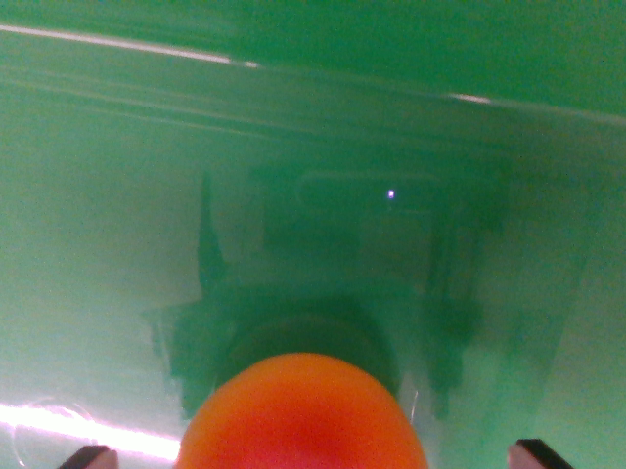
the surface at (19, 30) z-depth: 16.2cm.
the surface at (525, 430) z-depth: 17.4cm.
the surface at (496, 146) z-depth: 16.6cm.
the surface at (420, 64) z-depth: 16.4cm.
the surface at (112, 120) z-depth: 16.5cm.
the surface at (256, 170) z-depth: 16.7cm.
